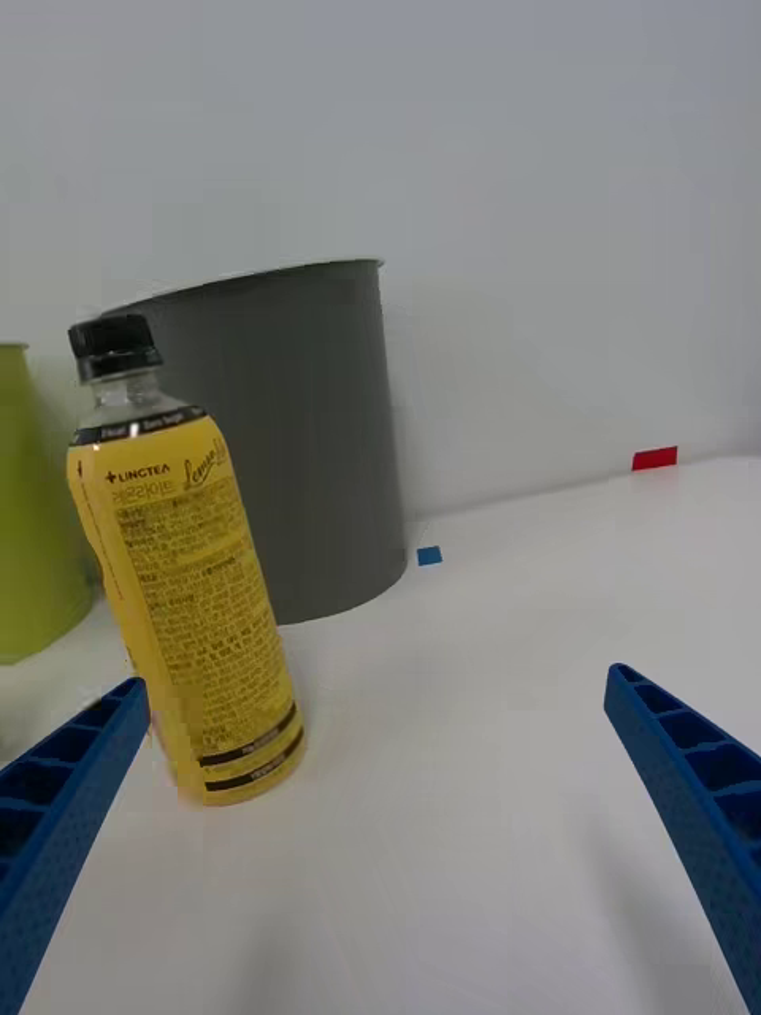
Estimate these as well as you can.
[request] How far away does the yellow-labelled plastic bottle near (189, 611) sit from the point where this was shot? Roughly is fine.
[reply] 242 mm
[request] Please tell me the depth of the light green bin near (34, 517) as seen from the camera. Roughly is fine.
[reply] 480 mm
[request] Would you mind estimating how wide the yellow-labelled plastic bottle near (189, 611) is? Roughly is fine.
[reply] 58 mm
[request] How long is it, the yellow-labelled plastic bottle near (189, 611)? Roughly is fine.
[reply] 204 mm
